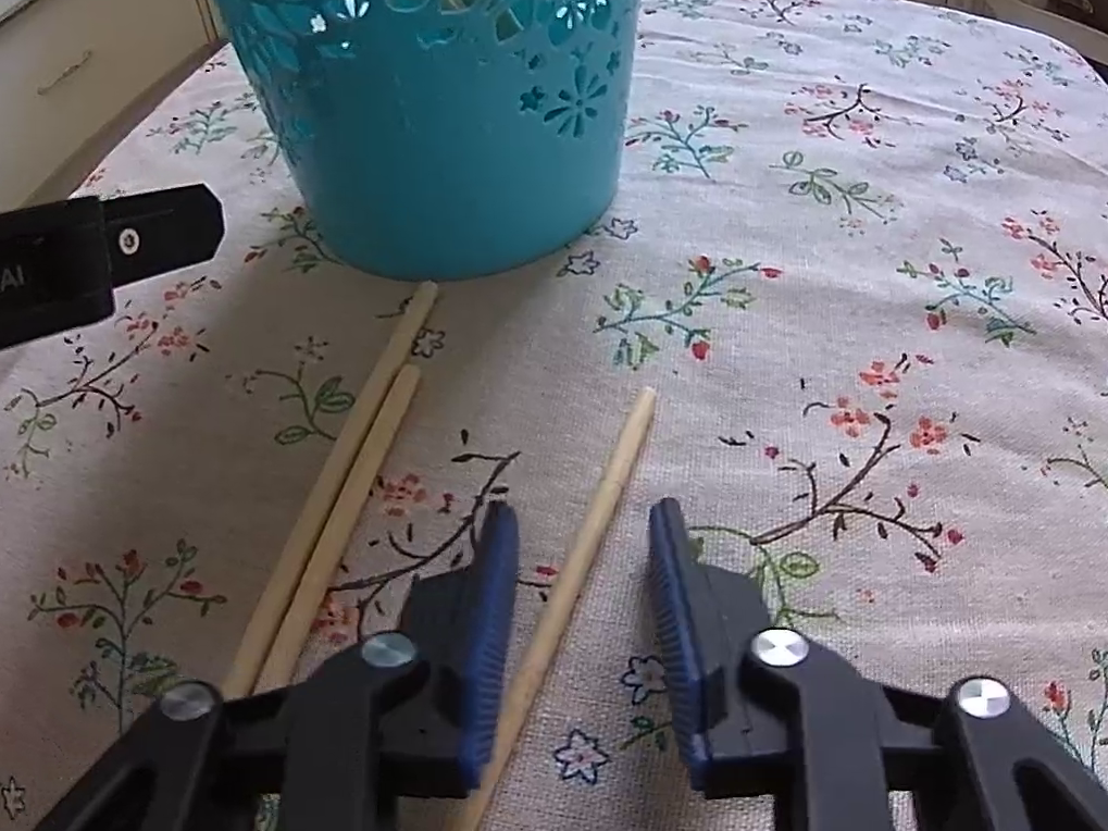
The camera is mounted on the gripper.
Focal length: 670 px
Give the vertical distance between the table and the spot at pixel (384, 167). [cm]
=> 3.9
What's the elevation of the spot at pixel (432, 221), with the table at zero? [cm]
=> 2.0
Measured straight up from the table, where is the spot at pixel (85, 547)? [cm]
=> 0.0
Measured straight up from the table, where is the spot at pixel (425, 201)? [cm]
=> 2.7
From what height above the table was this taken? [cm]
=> 12.1
